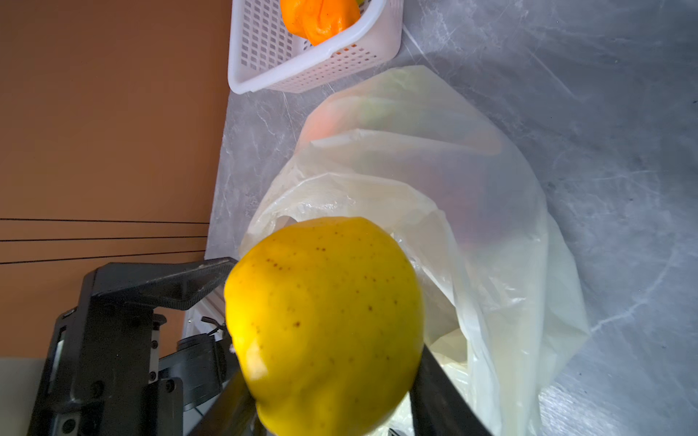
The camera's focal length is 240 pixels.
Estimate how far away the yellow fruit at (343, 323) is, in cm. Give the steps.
Physical size ~ 5.9 cm
Endpoints: (238, 358), (421, 299)
Apparent size = sqrt((421 - 238)**2 + (358 - 299)**2) = 192 px
Distance = focal length * physical size / apparent size = 240 * 5.9 / 192 = 7.4 cm
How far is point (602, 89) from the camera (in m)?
0.20
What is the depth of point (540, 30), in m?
0.22
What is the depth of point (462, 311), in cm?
13.0
